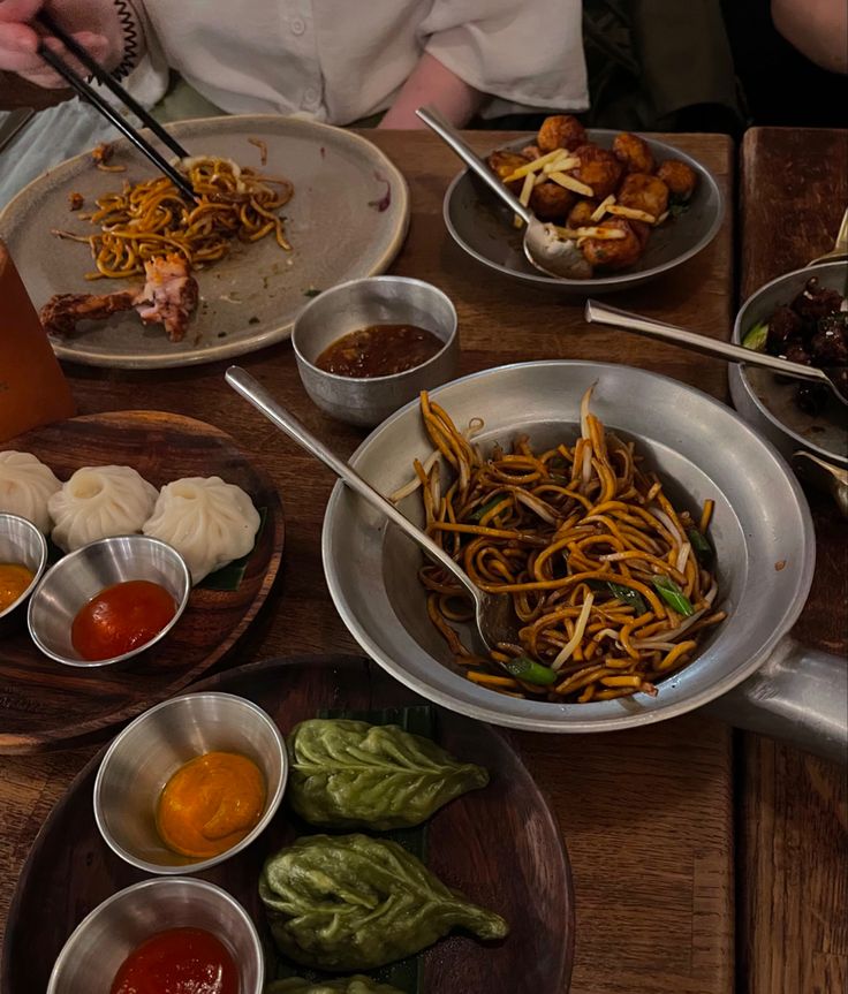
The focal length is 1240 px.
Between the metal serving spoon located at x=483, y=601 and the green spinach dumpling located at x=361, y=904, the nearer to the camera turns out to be the green spinach dumpling.
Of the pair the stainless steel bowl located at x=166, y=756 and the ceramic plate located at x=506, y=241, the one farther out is the ceramic plate.
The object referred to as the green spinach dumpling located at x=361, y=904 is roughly 9.2 centimeters long.
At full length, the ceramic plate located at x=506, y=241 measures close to 16.4 centimeters.
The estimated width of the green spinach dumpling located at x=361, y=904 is 4.9 centimeters.
